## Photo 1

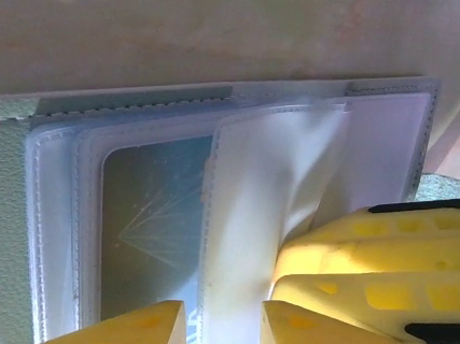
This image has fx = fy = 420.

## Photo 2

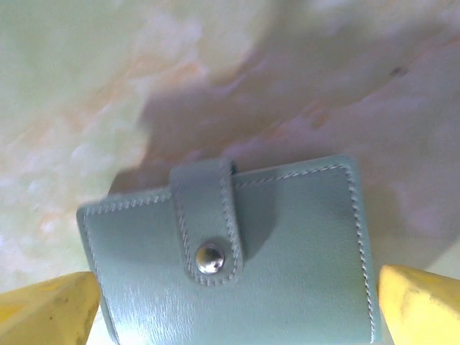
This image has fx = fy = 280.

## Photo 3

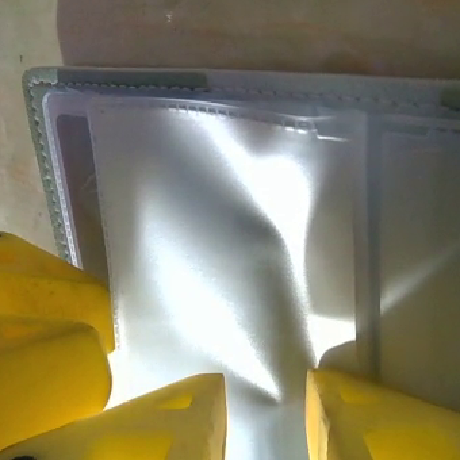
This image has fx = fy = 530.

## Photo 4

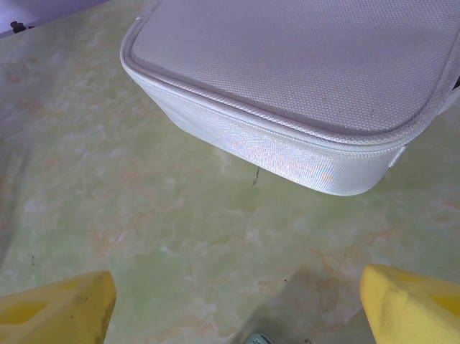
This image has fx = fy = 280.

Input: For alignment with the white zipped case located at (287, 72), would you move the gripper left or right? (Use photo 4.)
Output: right
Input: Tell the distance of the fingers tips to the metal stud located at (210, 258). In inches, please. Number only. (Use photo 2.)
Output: 0.5
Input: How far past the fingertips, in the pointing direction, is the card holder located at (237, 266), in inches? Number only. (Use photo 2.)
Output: 0.2
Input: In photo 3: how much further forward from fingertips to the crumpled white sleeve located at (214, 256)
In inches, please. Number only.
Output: 0.6
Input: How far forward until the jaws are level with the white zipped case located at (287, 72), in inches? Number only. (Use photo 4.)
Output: 4.0
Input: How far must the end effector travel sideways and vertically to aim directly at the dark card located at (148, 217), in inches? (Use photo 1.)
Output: 0.6 left; 0.8 up
